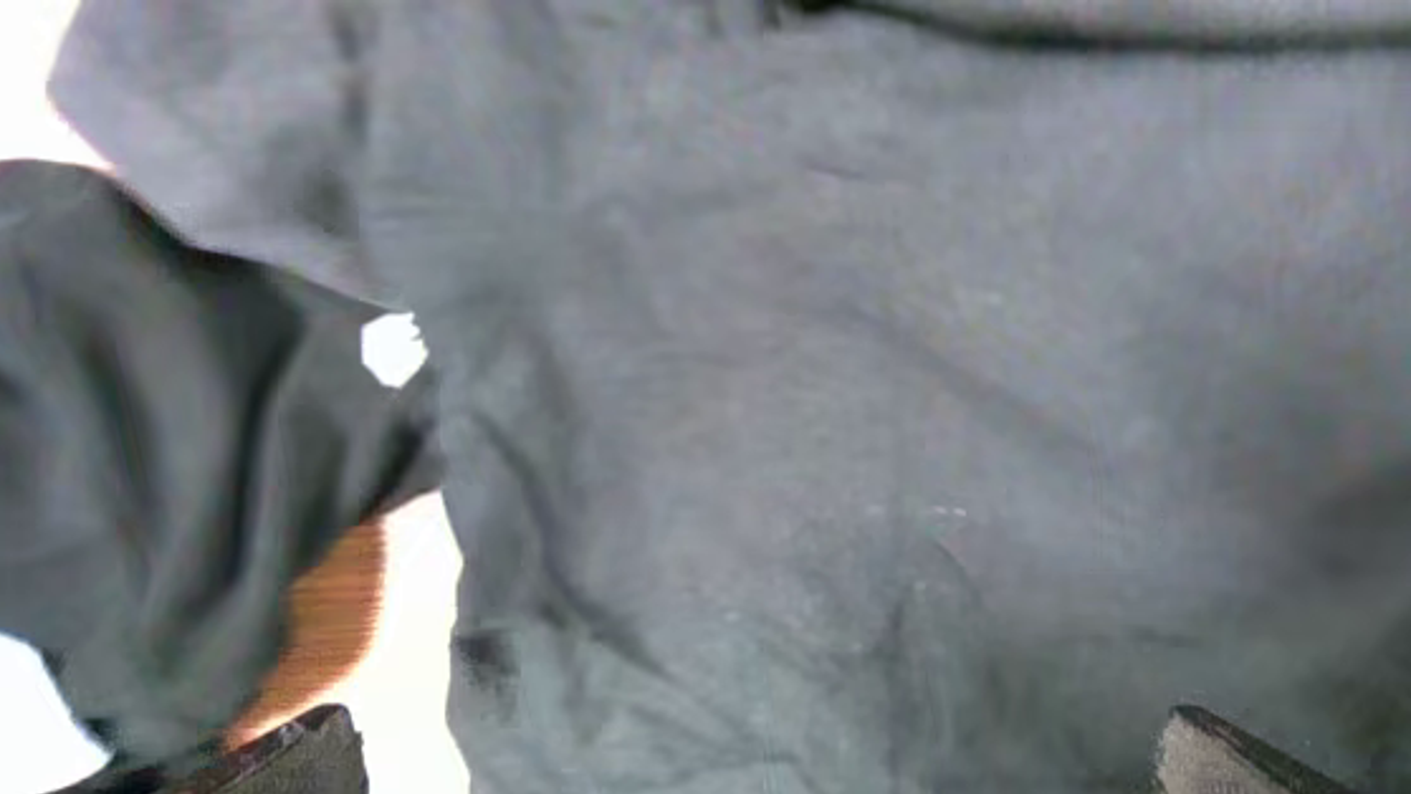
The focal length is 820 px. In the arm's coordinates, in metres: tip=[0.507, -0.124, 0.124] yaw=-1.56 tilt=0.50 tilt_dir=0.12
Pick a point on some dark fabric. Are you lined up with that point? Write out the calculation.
Dark fabric: at (188, 438)
Where the gripper would land: (790, 600)
Offset right in the picture ≈ -0.153 m
Offset up in the picture ≈ 0.043 m
Picture right, in the arm's axes = (cos(yaw), sin(yaw)) = (cos(-1.56), sin(-1.56)) = (0.011, -1.000)
Picture up, in the arm's axes = (-sin(yaw), cos(yaw)) = (1.000, 0.011)
Move = offset right × picture right + offset up × picture up = -0.153 × (0.011, -1.000) + 0.043 × (1.000, 0.011) = (0.041, 0.153) m
Target = tip + move = (0.507, -0.124) + (0.041, 0.153) = (0.548, 0.029) m
Length of the move = √(0.041² + 0.153²) = 0.158 m
Lined up (within 0.02 m)? 0.158 ≥ 0.02, so no
